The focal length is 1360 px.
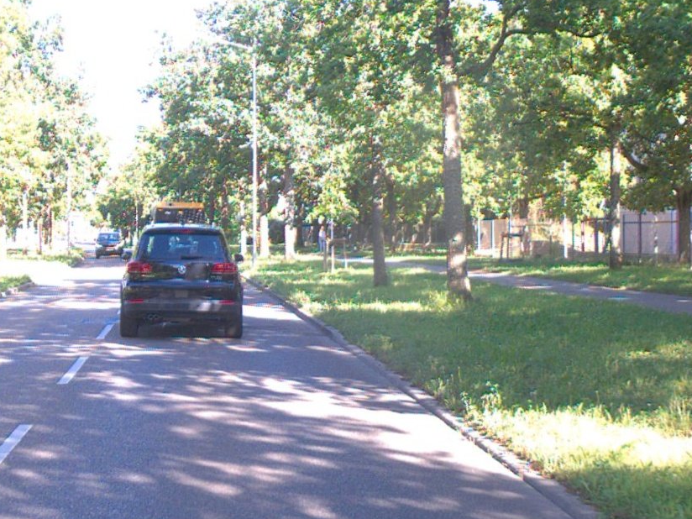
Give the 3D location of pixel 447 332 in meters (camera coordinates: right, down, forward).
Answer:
(1.40, 0.97, 18.97)

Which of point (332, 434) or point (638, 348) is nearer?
point (332, 434)

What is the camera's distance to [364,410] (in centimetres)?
1211

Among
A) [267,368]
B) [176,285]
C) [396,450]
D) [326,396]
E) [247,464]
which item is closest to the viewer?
[247,464]

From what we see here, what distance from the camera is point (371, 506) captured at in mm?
7764

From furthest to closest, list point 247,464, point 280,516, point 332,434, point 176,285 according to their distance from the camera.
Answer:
point 176,285 > point 332,434 > point 247,464 > point 280,516

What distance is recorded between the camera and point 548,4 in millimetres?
26086

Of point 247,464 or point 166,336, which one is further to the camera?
point 166,336

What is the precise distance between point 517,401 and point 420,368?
319 cm

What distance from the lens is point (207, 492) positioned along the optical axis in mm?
8099

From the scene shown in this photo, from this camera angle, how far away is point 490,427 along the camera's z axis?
10542 millimetres

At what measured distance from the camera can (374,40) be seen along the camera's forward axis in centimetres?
2365

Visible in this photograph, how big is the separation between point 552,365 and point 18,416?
234 inches

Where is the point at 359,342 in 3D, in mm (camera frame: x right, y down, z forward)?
(172, 1099, 19084)

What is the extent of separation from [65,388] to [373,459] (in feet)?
15.6

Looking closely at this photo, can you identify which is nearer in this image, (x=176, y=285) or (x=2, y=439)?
(x=2, y=439)

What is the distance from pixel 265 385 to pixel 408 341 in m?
4.25

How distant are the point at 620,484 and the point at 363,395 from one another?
545cm

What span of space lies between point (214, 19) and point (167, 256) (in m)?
39.7

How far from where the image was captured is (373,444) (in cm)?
1006

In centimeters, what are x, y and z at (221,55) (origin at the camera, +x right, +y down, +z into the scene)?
(-520, -812, 5625)

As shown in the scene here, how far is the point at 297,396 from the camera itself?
12984 mm

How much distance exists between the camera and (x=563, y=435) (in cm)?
956
